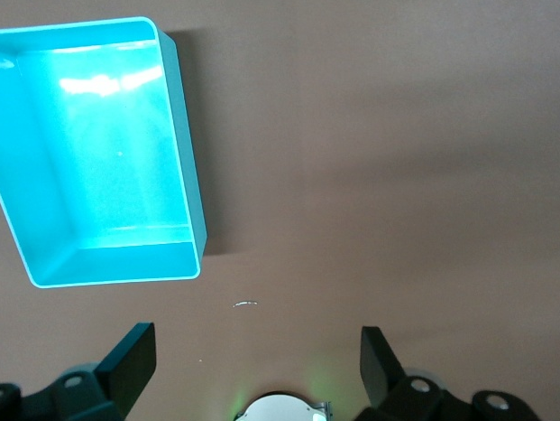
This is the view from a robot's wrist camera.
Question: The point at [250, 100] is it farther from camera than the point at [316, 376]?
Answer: No.

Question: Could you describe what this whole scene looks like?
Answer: A bright blue, empty open container sits at the upper left of a plain brownish surface. Two black gripper fingers reach in from the bottom corners, with a rounded white part between them at the bottom edge. The rest of the surface is mostly bare, apart from a tiny pale mark or scrap near the middle.

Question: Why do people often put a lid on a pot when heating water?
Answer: A lid traps heat and steam, so the water boils faster.

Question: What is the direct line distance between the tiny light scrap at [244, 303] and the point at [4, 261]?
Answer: 16 in.

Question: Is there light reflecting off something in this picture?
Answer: Yes, there are bright reflections in the photo.

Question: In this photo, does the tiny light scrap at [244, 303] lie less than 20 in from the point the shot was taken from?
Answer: No.

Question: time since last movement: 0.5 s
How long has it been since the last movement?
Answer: It has been 0.5 s since the last movement.

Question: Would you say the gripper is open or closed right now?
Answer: It is open.

